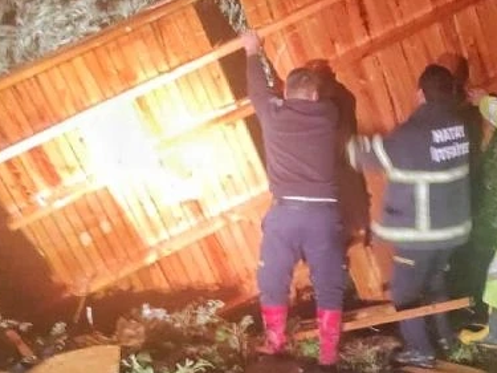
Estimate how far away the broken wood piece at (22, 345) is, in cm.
550.8
